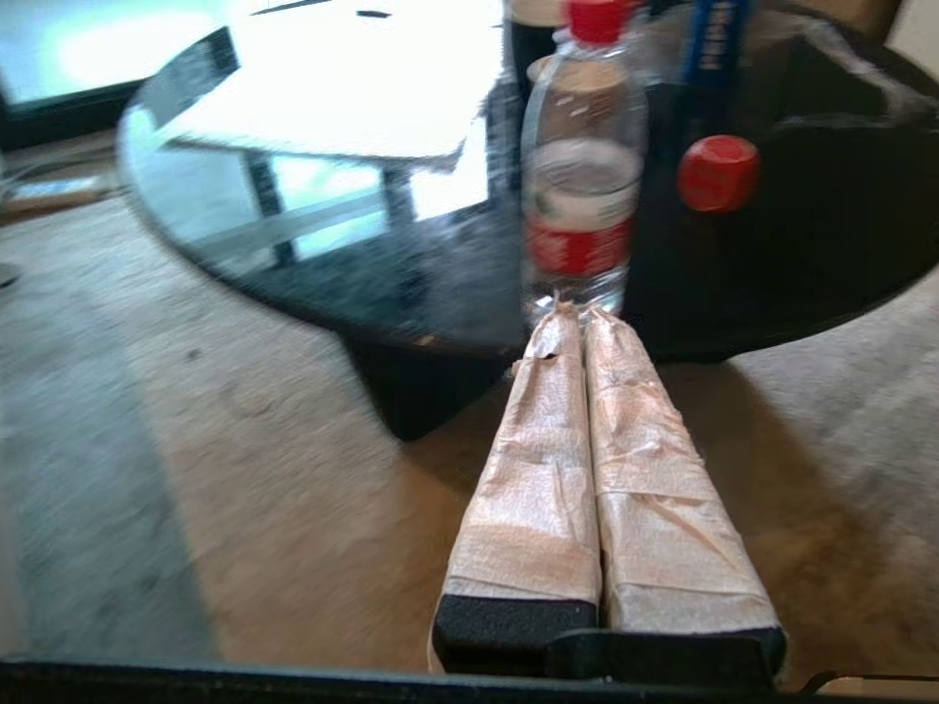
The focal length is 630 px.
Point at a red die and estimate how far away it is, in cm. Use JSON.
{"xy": [718, 174], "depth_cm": 52.8}
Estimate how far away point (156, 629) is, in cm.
74.1
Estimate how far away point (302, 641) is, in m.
0.730
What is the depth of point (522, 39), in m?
0.622
